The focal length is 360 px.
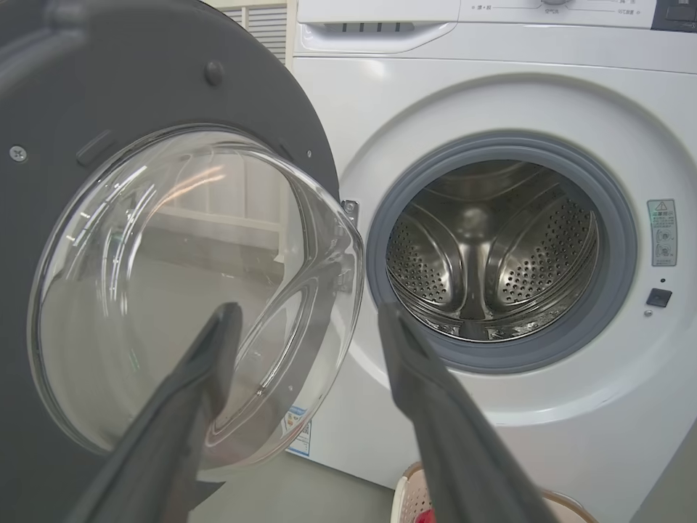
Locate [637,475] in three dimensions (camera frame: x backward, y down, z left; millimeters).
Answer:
(-496, 295, -400)

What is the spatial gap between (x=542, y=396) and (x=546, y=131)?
1.212ft

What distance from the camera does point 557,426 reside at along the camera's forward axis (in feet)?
1.73

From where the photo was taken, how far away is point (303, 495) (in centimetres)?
59.3

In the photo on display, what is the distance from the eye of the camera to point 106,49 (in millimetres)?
175

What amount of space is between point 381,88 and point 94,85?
0.35 metres

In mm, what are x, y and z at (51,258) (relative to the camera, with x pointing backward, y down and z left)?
(-175, -2, 162)

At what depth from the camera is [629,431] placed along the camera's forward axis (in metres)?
0.49

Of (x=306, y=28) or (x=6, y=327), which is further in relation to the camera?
(x=306, y=28)

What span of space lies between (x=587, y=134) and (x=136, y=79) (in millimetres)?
468

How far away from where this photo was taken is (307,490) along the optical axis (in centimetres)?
60.2

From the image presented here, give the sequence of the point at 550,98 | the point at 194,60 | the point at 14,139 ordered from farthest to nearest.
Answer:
the point at 550,98 > the point at 194,60 > the point at 14,139

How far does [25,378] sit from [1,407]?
0.73 inches

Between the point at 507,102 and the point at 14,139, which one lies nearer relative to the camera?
the point at 14,139

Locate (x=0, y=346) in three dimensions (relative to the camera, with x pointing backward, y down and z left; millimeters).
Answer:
(-161, 44, 184)

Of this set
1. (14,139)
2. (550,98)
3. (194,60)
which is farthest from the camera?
(550,98)

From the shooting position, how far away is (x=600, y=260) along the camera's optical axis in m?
0.49

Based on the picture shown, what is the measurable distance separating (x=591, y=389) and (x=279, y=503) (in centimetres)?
51.3

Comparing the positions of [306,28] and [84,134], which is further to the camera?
[306,28]

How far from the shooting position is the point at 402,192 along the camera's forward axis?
1.595ft

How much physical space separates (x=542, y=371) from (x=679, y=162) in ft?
1.00

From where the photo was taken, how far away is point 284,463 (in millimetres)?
646

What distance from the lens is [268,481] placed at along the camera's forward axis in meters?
0.60
